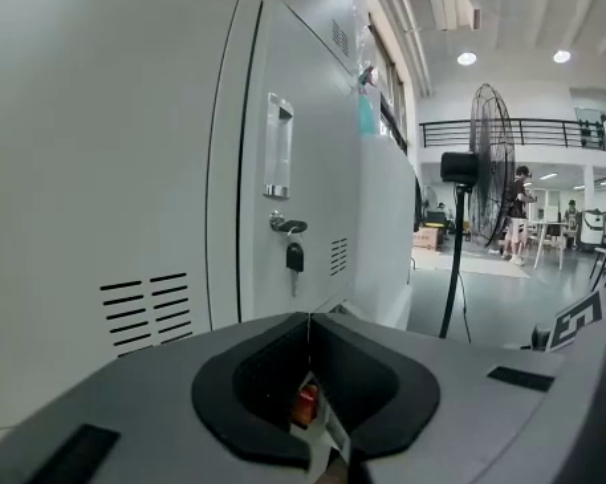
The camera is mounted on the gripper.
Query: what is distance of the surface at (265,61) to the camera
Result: Approx. 6.3 inches.
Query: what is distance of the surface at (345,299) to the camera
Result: Approx. 16.5 inches.
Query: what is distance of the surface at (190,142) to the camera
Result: Approx. 5.4 inches.
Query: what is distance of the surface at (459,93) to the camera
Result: Approx. 144.8 inches.
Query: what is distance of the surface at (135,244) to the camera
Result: Approx. 4.8 inches.
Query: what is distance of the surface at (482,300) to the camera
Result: Approx. 65.9 inches.
